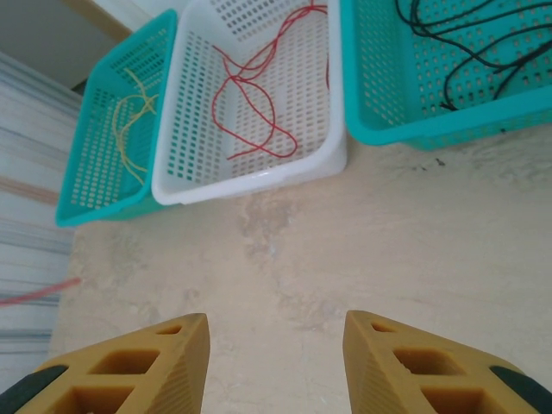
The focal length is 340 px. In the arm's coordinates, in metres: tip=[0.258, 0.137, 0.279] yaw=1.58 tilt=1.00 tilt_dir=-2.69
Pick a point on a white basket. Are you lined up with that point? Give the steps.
White basket: pixel (192, 170)
Spot straight below the gripper: (447, 341)
Error right in the picture ≈ -0.275 m
Error up in the picture ≈ 0.225 m
Picture right, in the arm's axes = (cos(yaw), sin(yaw)) = (cos(1.58), sin(1.58)) = (-0.009, 1.000)
Picture up, in the arm's axes = (-sin(yaw), cos(yaw)) = (-1.000, -0.009)
Move = error right × picture right + error up × picture up = -0.275 × (-0.009, 1.000) + 0.225 × (-1.000, -0.009) = (-0.223, -0.277) m
Goal = tip + move = (0.258, 0.137) + (-0.223, -0.277) = (0.035, -0.140) m
Distance to move = √((-0.223)² + (-0.277)²) = 0.356 m
Lined up (within 0.02 m)? 0.356 ≥ 0.02, so no
